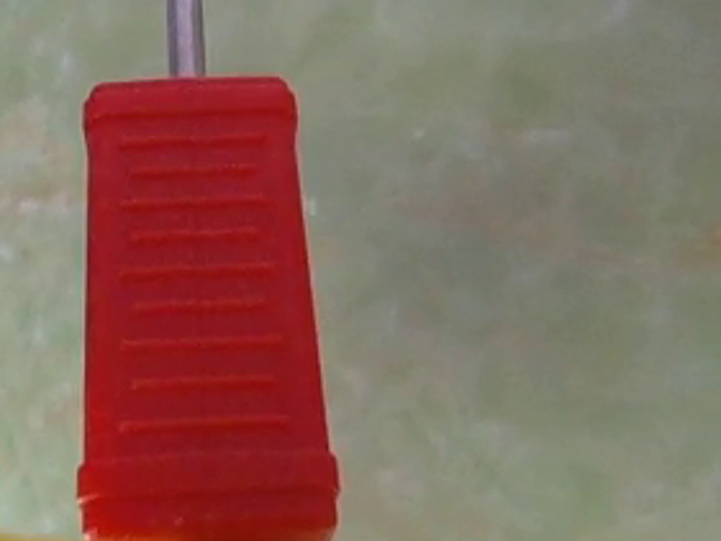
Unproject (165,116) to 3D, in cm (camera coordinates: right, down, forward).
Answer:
(-1.8, -1.4, 9.2)

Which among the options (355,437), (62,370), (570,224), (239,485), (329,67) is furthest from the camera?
(62,370)

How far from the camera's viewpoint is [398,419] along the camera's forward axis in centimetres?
30.6

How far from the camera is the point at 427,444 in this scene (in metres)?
0.298

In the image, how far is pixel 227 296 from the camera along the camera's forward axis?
0.084 m

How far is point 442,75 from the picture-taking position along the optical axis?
330 millimetres

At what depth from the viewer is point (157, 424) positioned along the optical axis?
79 mm

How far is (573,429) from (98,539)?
8.47 inches

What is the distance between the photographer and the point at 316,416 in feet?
0.266

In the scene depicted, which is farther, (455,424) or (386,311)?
(386,311)

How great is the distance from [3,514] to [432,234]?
0.718 feet

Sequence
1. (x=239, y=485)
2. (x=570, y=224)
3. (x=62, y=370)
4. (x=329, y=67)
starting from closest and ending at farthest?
(x=239, y=485) → (x=570, y=224) → (x=329, y=67) → (x=62, y=370)

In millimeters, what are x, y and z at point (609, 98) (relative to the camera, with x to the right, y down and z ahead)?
(69, -49, 295)

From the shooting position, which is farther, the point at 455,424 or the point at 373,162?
the point at 373,162

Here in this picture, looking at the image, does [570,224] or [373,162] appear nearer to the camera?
[570,224]

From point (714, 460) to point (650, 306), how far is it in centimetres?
4.2

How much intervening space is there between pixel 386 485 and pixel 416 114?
0.391 feet

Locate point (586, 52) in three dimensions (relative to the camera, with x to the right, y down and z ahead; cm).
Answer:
(6.4, -6.4, 30.2)

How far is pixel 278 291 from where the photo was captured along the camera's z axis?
0.280ft

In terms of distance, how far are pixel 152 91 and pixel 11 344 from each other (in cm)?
36.1

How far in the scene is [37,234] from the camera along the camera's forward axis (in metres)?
0.434

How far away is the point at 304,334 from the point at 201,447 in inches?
0.51

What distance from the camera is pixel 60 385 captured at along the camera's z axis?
399mm
